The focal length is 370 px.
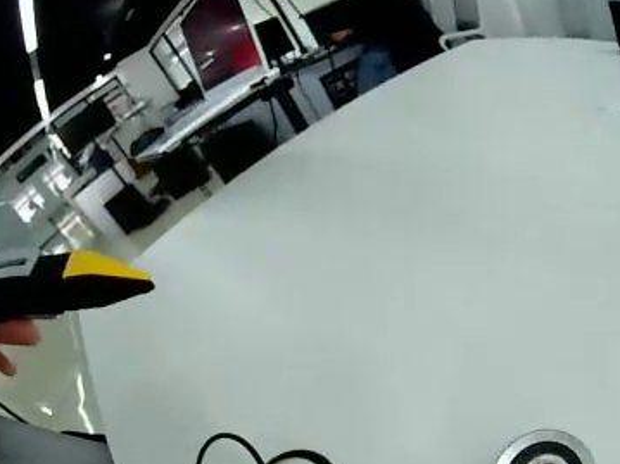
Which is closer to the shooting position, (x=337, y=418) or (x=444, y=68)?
(x=337, y=418)

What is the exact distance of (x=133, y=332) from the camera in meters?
0.30

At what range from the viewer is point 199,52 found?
77.4cm

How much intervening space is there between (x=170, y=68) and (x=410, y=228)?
227.21 inches

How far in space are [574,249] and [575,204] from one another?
0.170 feet

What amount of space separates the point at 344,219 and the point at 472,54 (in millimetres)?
699

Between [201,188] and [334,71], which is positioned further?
[201,188]

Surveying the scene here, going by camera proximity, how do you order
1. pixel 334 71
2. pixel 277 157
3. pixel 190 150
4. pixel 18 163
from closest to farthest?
pixel 277 157, pixel 334 71, pixel 190 150, pixel 18 163

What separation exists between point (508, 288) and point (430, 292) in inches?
1.82

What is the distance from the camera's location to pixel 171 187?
3.50 meters

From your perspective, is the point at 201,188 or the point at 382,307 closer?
the point at 382,307

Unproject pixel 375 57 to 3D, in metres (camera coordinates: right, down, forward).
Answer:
(0.402, -1.047, 1.974)

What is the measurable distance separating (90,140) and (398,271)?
3673 mm

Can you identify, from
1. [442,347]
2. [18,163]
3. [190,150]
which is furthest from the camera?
[18,163]

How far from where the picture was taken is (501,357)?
147 millimetres

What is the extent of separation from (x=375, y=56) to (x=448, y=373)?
7.090 ft

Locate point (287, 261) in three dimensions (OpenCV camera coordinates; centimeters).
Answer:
(-1.8, 2.3, 29.1)

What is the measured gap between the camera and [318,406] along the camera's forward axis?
16.6cm

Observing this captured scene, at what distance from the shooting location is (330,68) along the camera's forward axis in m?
1.98

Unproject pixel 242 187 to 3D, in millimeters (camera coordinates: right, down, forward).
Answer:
(-92, -64, 505)

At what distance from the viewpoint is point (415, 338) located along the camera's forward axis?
178 mm

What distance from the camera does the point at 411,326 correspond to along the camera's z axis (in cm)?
18.6

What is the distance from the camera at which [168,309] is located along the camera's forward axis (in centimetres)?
30.9
